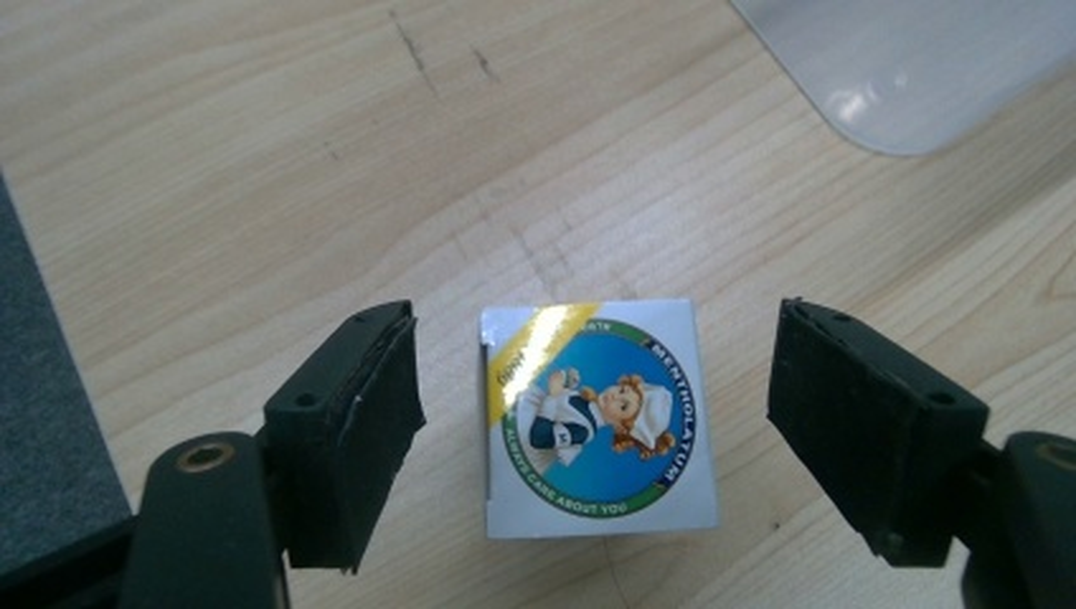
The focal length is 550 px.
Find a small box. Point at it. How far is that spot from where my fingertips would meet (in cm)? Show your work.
Where the fingertips would meet: pixel (588, 336), depth ≈ 11.2 cm
Small box: pixel (595, 399), depth ≈ 10.3 cm
Forward = object depth - fingertip depth = 10.3 - 11.2 = -0.9 cm
Right of the fingertips ≈ 0.0 cm
Down from the fingertips ≈ 1.1 cm
Straight-line distance = √(forward² + right² + down²) = √((-0.9)² + 0.0² + 1.1²) = 1.4 cm
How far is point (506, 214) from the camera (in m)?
0.183
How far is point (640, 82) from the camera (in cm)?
19.3
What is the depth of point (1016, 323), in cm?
17.0
